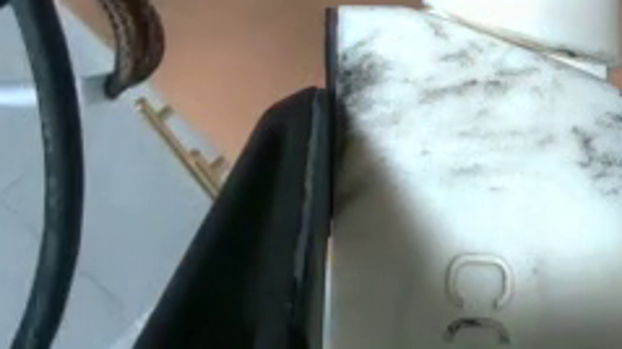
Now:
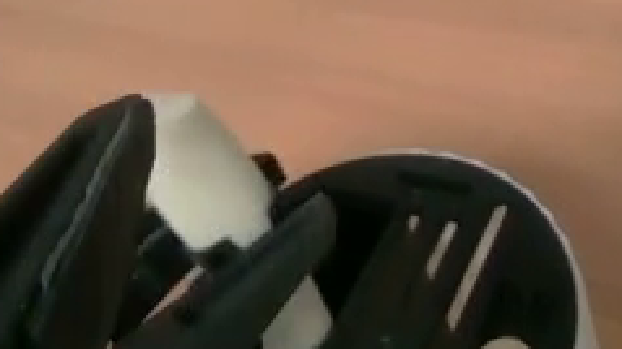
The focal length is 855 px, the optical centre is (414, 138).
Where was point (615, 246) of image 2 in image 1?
out of view
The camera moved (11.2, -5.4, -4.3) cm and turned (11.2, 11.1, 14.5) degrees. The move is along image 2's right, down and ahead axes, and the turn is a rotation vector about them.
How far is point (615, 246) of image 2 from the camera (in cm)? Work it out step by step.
Match in image 1: out of view, so can't triangulate
Estimated depth ~ 54.1 cm
